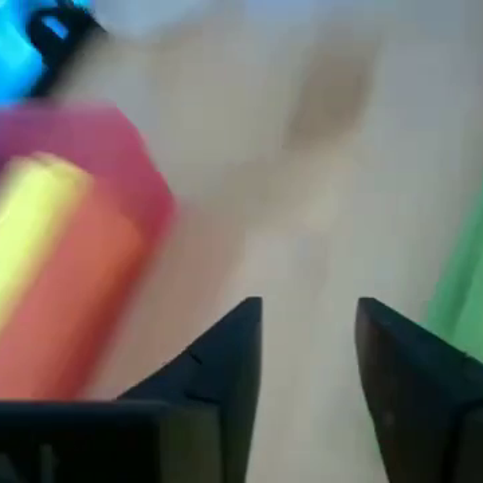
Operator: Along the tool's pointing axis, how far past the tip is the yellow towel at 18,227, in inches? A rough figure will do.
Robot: Approximately 3 in.
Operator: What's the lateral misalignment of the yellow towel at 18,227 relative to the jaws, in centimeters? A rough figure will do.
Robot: That's 12 cm to the left.
